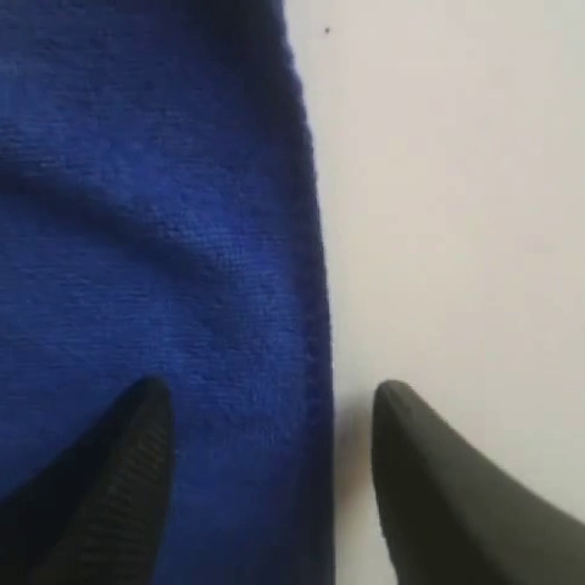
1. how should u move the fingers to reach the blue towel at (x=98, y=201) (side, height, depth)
Left: 34 millimeters, then up: 45 millimeters, then forward: 10 millimeters.
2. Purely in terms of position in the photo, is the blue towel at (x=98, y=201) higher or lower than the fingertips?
Higher.
